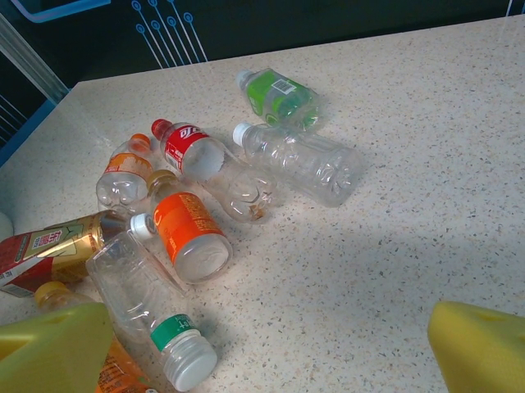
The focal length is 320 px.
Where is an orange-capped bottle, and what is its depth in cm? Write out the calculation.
Location: (198, 246)
Edge pixels: (160, 235), (208, 213)
Apparent size = √((208 − 160)² + (235 − 213)²) = 53 px
Actual size ≈ 5.3 cm
Depth = focal length × actual size ÷ apparent size = 320 × 5.3 ÷ 53 = 32.0 cm
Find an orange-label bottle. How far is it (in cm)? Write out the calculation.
Location: (181, 216)
Edge pixels: (160, 236), (206, 210)
Apparent size = √((206 − 160)² + (236 − 210)²) = 53 px
Actual size ≈ 5.2 cm
Depth = focal length × actual size ÷ apparent size = 320 × 5.2 ÷ 53 = 31.4 cm
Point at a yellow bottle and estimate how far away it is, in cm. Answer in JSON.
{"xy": [120, 374], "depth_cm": 25.0}
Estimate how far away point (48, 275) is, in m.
0.348
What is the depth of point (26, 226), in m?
0.483
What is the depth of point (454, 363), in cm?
8.1
